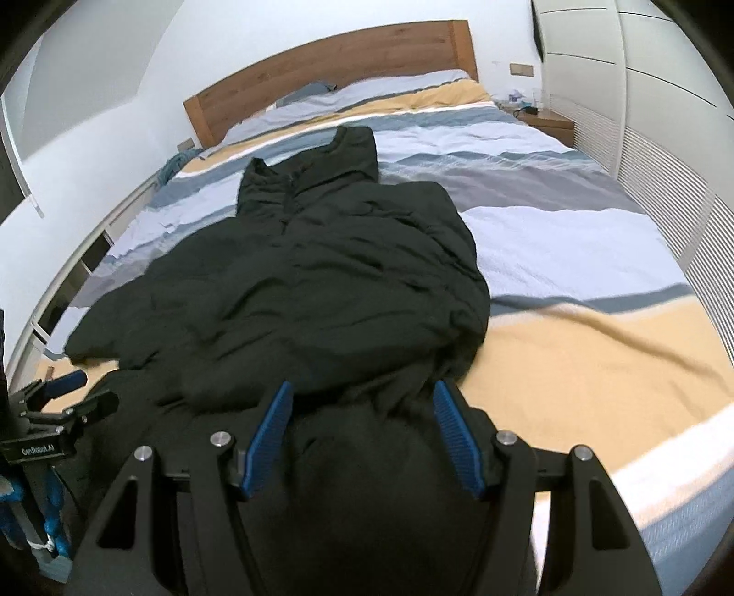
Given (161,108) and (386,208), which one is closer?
(386,208)

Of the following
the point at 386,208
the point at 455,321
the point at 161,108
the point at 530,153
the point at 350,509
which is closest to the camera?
the point at 350,509

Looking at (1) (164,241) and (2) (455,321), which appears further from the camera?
(1) (164,241)

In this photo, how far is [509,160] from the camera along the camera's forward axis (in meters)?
0.463

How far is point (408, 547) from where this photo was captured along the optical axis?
113 mm

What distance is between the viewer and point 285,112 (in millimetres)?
1205

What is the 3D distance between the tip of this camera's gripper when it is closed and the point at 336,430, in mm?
67

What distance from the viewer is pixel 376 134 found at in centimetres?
75.0

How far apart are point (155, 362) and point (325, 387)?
23.2 centimetres

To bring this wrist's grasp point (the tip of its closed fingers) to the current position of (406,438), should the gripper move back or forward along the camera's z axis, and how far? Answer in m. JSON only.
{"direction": "forward", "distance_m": 0.032}

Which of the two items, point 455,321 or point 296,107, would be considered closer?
point 455,321

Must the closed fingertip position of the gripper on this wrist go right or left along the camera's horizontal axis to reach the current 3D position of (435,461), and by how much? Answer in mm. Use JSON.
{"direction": "right", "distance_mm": 43}

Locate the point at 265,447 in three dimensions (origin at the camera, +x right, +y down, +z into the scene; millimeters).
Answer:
(-30, 44, 77)

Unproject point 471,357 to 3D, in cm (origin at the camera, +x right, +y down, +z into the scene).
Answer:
(8.6, 3.9, 20.7)

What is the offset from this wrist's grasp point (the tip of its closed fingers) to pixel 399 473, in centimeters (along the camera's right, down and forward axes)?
(2.1, 6.1, 1.4)

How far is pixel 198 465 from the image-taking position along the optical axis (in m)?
0.058

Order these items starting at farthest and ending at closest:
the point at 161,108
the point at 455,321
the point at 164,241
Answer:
the point at 161,108 → the point at 164,241 → the point at 455,321

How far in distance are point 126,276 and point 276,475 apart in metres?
0.747

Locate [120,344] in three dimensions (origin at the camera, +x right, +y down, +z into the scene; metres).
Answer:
(-0.358, 0.055, 0.301)

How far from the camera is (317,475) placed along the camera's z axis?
0.157m

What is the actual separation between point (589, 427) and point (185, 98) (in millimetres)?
2364

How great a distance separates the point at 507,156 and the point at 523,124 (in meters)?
0.408

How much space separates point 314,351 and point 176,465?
12.2 cm

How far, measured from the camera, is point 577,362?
0.193 meters

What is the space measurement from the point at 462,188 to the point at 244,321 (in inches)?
15.02

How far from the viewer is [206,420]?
0.579 feet

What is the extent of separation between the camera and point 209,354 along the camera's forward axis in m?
0.217
